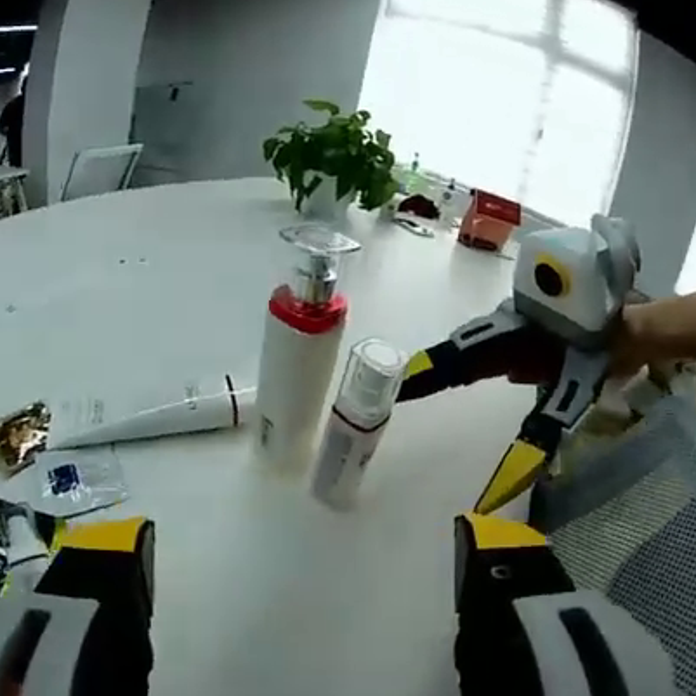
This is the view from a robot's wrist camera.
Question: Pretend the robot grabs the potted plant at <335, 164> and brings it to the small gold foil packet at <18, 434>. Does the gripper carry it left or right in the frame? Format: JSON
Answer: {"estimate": "left"}

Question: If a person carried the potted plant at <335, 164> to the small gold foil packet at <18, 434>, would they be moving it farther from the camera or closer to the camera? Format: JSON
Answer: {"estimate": "closer"}

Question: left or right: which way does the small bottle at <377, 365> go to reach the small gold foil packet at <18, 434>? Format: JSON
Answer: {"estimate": "left"}

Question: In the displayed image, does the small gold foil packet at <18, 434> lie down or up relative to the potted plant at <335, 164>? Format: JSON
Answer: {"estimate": "down"}

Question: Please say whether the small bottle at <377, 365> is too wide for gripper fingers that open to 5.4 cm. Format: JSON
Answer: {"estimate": false}

